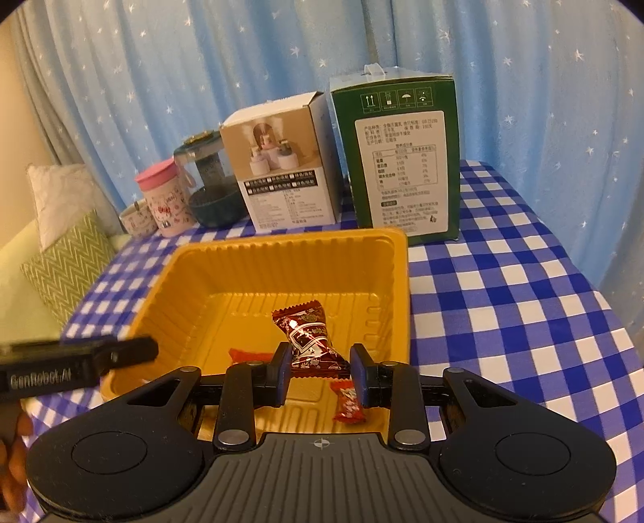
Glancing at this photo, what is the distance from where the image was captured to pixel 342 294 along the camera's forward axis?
12.58 inches

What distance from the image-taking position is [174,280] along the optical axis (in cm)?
32.3

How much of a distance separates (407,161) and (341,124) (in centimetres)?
8.0

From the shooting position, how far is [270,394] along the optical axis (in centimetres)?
8.8

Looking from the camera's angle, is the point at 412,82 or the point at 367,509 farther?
the point at 412,82

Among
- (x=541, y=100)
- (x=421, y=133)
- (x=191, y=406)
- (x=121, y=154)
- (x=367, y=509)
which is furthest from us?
(x=121, y=154)

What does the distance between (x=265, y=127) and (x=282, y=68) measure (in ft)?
1.208

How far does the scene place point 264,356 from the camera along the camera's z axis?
0.278 metres

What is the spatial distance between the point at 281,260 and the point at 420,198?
0.169 m

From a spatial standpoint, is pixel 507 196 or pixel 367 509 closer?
pixel 367 509

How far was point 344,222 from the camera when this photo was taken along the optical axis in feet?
1.430

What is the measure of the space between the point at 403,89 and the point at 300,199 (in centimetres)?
22.1

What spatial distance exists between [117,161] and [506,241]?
1260 millimetres

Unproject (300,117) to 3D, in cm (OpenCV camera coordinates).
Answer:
(-2.7, -20.1, 33.9)

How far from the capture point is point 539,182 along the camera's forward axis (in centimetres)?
52.1

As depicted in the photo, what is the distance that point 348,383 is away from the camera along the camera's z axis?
0.756 feet

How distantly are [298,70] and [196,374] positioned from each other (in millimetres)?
703

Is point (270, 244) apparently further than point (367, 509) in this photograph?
Yes

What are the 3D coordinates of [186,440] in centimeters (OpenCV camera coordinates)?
(-2.9, 3.4, 5.3)

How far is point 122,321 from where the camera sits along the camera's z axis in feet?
1.227

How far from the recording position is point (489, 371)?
8.81 inches

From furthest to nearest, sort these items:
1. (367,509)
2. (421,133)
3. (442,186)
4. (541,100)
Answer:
(541,100) > (442,186) > (421,133) > (367,509)

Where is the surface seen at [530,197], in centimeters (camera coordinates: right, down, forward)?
(48.3, -18.7, 55.6)
